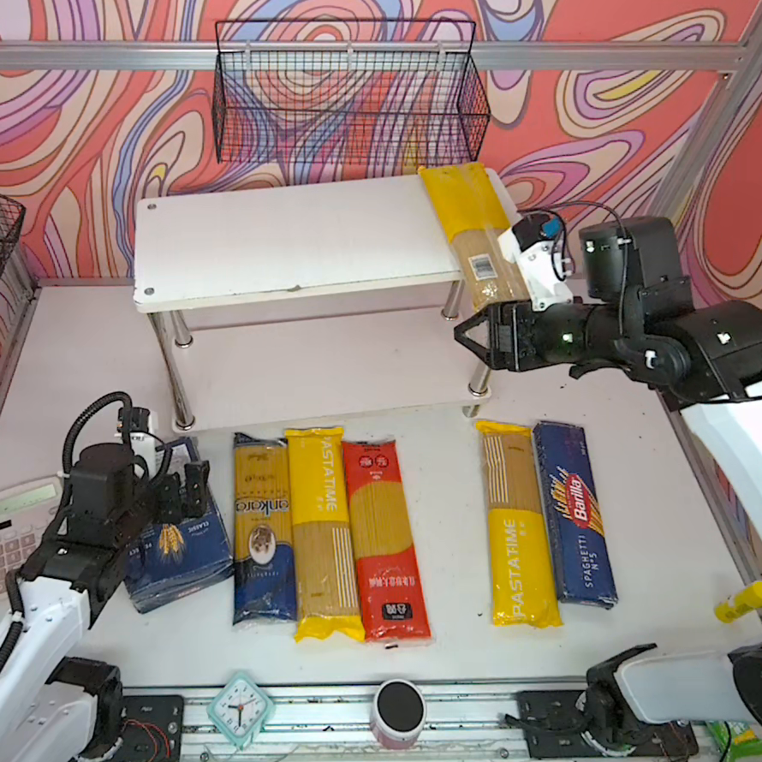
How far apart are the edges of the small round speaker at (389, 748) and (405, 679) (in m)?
0.071
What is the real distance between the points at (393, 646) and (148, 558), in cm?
33.7
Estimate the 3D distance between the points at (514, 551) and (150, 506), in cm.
50.1
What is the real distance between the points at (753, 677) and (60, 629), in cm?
54.3
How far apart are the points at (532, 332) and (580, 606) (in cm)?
45.6
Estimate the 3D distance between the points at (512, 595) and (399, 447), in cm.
26.7
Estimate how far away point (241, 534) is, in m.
0.883
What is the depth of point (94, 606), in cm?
59.6
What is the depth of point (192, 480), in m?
0.777
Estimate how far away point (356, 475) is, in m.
0.949
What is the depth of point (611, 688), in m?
0.663
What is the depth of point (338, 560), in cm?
86.3
